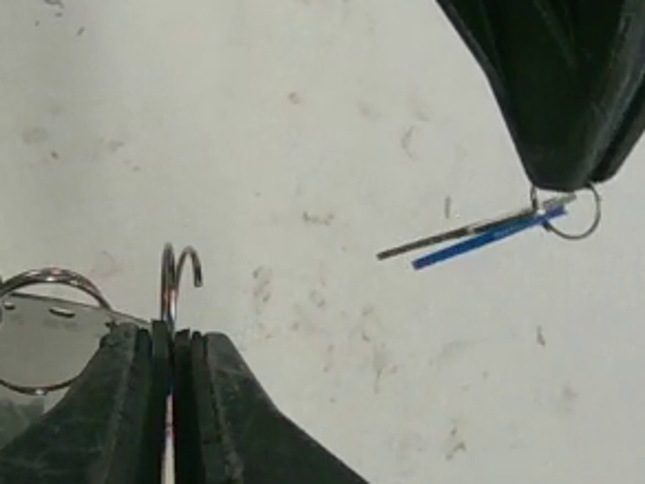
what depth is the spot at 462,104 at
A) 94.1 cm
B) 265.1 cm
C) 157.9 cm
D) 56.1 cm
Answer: D)
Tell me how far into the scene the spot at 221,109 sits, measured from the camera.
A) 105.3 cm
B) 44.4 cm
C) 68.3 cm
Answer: B)
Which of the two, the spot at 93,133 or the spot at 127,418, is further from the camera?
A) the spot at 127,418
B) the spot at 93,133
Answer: B)
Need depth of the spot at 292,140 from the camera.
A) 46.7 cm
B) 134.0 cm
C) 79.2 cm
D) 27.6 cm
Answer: A)
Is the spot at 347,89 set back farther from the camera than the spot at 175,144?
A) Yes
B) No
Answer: A)
